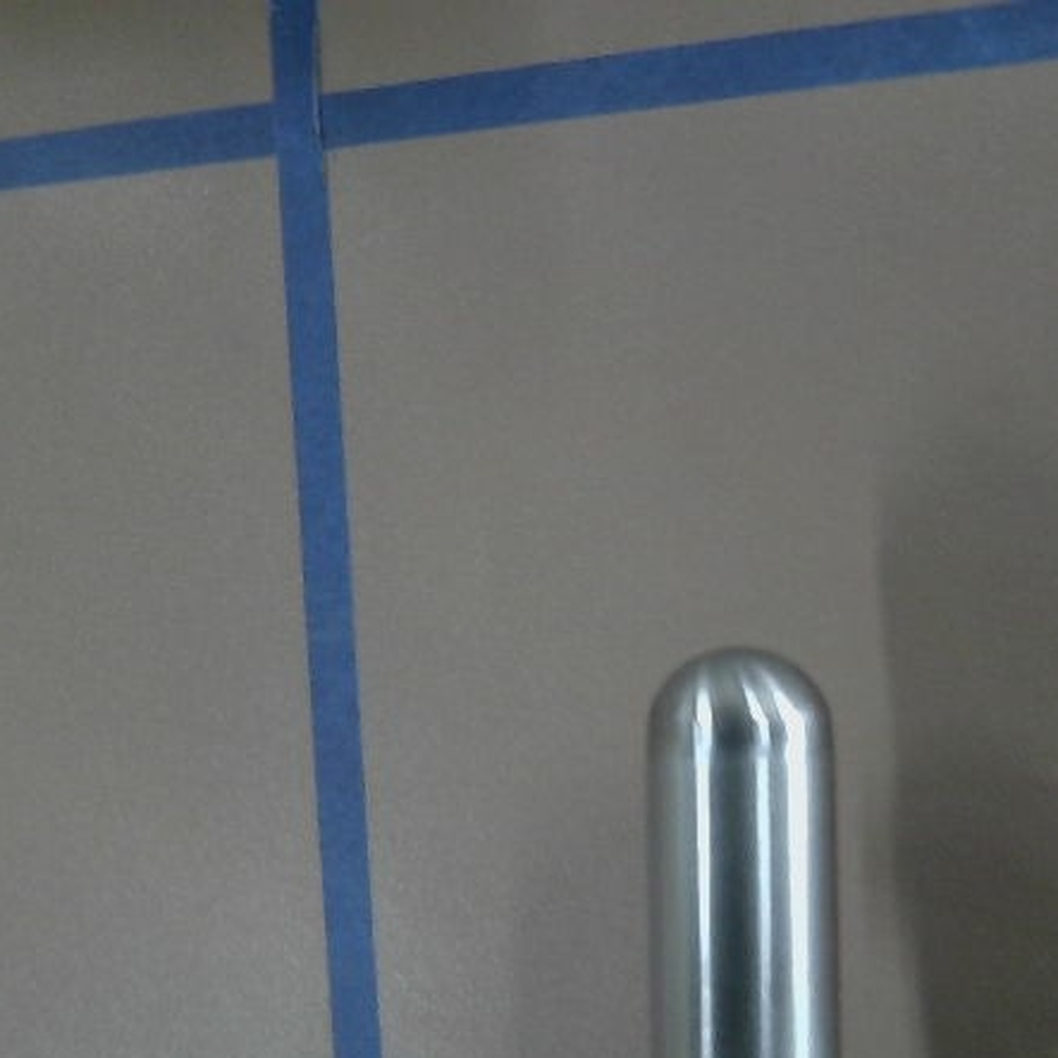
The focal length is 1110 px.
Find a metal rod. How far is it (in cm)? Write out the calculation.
Pixel: (743, 889)
Edges: (653, 899), (835, 897)
Apparent size = √((835 - 653)² + (899 - 897)²) = 182 px
Real size ≈ 2.5 cm
Distance = focal length · real size / apparent size = 1110 · 2.5 / 182 = 15.2 cm
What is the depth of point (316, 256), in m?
0.202
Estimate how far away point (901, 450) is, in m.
0.182
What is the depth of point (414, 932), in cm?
20.6
